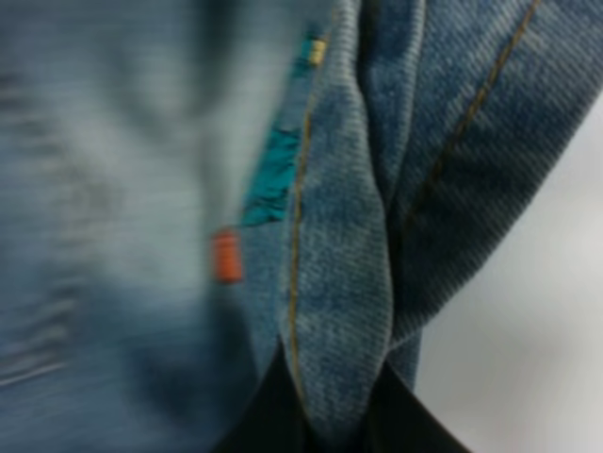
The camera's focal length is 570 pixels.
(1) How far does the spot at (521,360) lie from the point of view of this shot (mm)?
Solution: roughly 283 millimeters
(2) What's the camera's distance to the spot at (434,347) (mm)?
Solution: roughly 265 millimeters
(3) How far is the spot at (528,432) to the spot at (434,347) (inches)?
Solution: roughly 3 inches
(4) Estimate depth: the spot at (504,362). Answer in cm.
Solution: roughly 28 centimeters
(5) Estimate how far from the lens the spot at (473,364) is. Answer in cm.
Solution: roughly 27 centimeters
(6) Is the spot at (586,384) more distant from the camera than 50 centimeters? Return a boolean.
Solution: false
